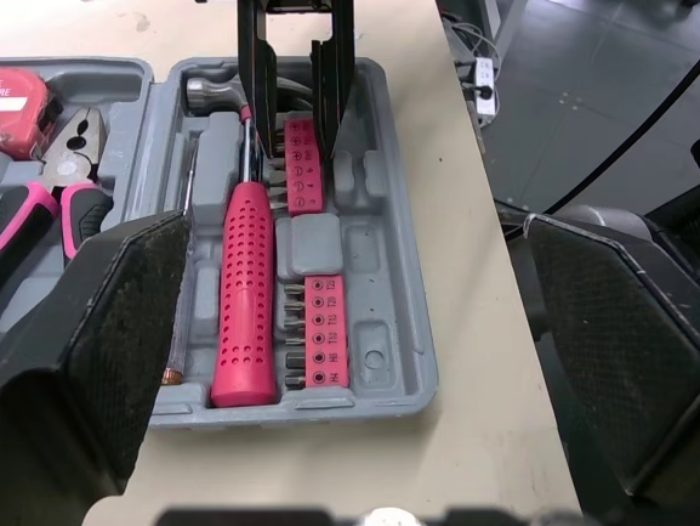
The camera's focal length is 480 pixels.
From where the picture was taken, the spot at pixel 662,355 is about 6.2 centimeters away.
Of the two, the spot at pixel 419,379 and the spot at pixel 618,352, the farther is the spot at pixel 419,379.
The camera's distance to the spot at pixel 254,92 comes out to 21.4 centimeters.
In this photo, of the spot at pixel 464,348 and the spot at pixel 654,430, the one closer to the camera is the spot at pixel 654,430.
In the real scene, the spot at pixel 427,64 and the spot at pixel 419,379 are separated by 22.9 centimeters, point to point.
